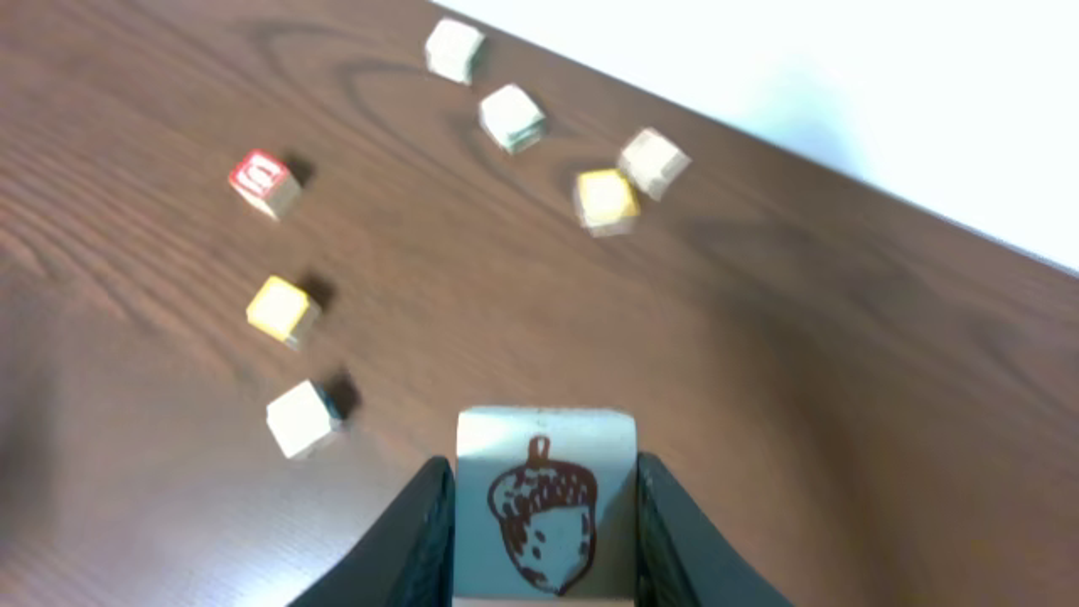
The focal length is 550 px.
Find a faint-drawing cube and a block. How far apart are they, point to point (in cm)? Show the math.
Faint-drawing cube: at (604, 199), depth ≈ 38.5 cm
Block: at (263, 182), depth ≈ 37.7 cm
Difference across the image ≈ 23.6 cm
Depth difference = 38.5 − 37.7 = 0.8 cm
Distance = √(difference across the image² + depth difference²) = √(23.6² + 0.8²) = 23.6 cm
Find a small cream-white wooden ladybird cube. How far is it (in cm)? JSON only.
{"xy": [653, 161], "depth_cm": 39.8}
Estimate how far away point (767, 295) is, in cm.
40.2
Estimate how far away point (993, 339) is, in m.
0.399
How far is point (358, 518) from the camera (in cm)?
34.6
